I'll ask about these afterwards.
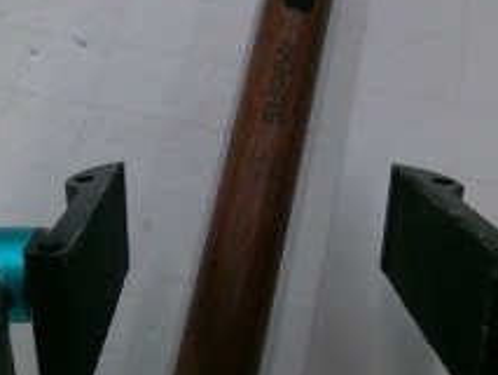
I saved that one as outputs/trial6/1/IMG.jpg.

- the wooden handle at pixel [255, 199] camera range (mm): 113
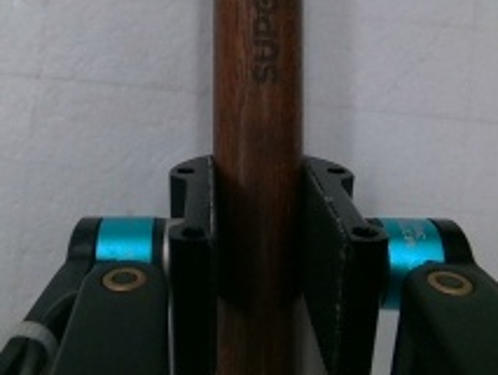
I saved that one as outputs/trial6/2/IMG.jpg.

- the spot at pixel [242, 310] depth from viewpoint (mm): 91
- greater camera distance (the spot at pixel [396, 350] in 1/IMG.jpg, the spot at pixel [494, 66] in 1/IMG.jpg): spot at pixel [494, 66] in 1/IMG.jpg
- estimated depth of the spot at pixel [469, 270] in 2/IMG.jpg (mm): 72
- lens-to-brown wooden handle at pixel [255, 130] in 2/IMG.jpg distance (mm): 90
